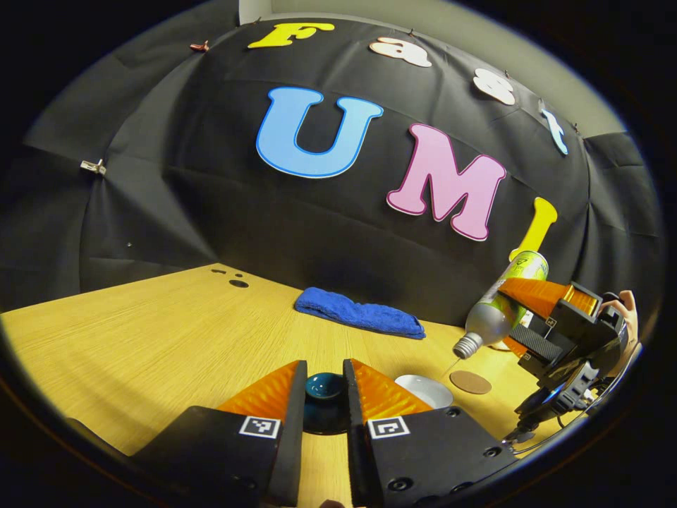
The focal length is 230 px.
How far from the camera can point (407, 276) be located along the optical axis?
0.706 meters

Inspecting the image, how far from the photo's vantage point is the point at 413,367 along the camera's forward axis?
14.16 inches

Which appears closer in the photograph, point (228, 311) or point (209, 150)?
point (228, 311)

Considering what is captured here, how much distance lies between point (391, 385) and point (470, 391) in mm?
318

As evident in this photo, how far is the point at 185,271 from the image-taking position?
518 millimetres

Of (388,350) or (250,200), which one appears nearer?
(388,350)

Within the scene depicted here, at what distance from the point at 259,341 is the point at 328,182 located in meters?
0.500

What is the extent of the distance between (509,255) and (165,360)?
3.209 feet

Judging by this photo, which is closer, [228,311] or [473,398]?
[473,398]

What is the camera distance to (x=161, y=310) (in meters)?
0.275

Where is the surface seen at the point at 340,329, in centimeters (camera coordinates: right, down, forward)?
(0.6, 19.2, 49.2)

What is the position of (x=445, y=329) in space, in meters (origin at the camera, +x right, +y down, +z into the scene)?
(0.379, 0.300, 0.702)

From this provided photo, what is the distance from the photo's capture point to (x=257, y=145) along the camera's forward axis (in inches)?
22.14

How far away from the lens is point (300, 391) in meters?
0.091

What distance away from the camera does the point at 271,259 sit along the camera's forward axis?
27.76 inches

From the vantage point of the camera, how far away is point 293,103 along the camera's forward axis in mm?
536

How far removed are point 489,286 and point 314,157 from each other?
774 millimetres

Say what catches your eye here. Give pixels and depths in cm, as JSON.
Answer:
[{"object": "dark teal lid", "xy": [324, 386], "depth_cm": 10.6}]
